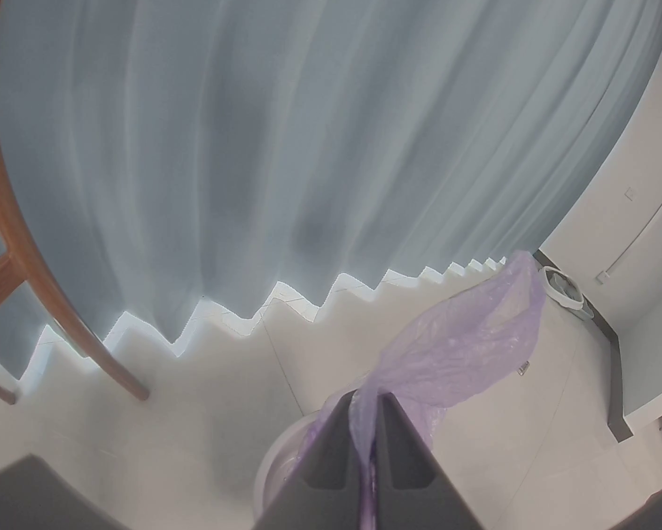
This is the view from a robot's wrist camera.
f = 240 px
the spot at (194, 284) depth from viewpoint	0.506 m
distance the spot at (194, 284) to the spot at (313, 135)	0.393 m
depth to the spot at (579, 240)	1.296 m
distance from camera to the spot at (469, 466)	0.441 m
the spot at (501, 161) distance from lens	0.604 m
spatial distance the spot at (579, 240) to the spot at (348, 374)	2.045 m
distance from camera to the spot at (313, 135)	0.397 m
